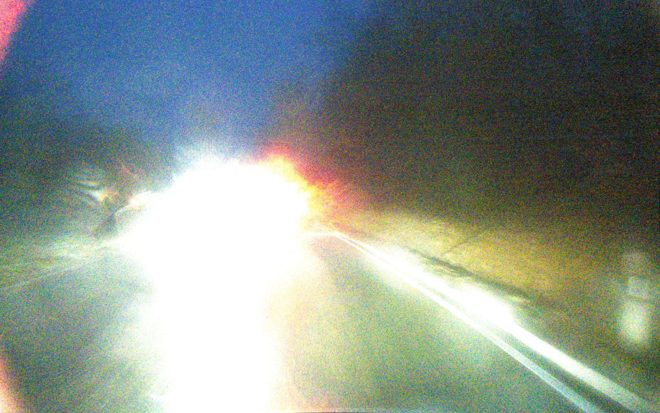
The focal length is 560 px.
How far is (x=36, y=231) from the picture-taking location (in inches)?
811

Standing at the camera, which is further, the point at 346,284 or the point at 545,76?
the point at 545,76

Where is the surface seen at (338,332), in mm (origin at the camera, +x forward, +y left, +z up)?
(6776, -37, -1507)

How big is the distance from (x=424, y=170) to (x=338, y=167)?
26.1 metres

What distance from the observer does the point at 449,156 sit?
25526 millimetres

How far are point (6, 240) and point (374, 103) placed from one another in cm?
2317

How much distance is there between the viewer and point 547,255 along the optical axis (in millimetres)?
10290

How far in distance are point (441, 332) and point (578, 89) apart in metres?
11.3

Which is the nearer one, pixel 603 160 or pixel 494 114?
pixel 603 160

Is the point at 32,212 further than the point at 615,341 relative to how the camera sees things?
Yes

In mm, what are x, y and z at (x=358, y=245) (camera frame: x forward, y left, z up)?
(18615, -755, -1355)

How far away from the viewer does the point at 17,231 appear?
67.9 feet

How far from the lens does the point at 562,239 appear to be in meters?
10.7

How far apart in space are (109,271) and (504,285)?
26.7 feet

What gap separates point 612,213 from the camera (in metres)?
10.5

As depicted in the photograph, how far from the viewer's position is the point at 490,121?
2128cm

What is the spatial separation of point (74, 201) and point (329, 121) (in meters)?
39.8

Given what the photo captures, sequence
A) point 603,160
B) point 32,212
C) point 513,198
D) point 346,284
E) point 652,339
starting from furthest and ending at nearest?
point 32,212 > point 513,198 > point 603,160 > point 346,284 > point 652,339

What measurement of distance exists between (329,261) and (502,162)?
7.85 m

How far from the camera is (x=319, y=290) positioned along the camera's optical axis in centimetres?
976

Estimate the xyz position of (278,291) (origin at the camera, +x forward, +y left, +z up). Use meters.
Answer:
(9.58, 0.98, -1.45)

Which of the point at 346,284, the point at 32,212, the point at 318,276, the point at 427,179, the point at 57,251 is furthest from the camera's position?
the point at 32,212

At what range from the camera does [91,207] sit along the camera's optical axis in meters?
37.5
